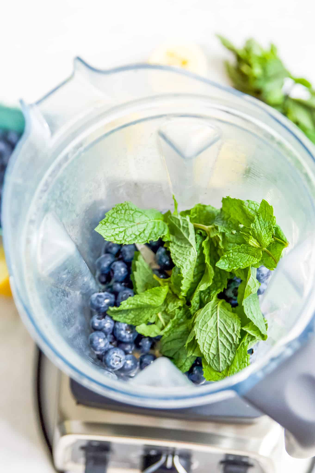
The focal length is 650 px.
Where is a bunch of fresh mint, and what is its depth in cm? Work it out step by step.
Position in the image: (199, 279)
Endpoints: (189, 209), (213, 380)
Span in pixels = √((213 - 189)² + (380 - 209)²) = 173 px
Actual span ≈ 10.7 cm
Depth = focal length · actual span / span in pixels = 650 · 10.7 / 173 = 40.2 cm
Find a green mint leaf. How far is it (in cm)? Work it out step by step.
Position in the image: (183, 248)
Endpoints: (179, 215), (185, 293)
Span in pixels = √((185 - 179)² + (293 - 215)²) = 78 px
Actual span ≈ 4.9 cm
Depth = focal length · actual span / span in pixels = 650 · 4.9 / 78 = 40.8 cm
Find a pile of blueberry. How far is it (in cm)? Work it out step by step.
Position in the image: (122, 335)
Endpoints: (88, 342), (263, 267)
Span in pixels = √((263 - 88)² + (342 - 267)²) = 190 px
Actual span ≈ 12.5 cm
Depth = focal length · actual span / span in pixels = 650 · 12.5 / 190 = 42.8 cm
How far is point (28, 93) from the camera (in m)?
0.570
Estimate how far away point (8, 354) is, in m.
0.501
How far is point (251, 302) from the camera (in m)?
0.391
